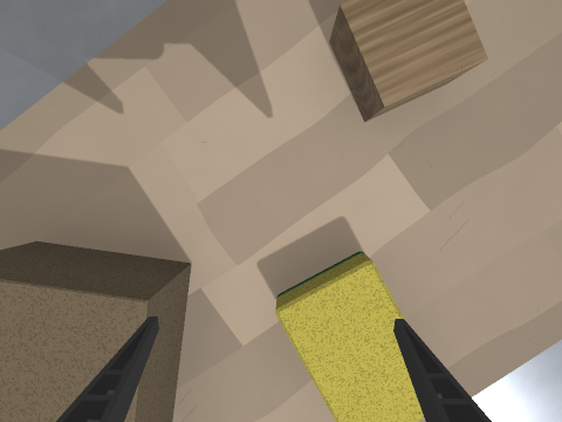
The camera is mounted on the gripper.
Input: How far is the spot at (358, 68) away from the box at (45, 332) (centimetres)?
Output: 20.5
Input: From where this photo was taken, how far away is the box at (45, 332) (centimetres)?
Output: 18.8
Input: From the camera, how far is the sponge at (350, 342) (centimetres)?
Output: 23.9
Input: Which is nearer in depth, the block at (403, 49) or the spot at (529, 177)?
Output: block at (403, 49)
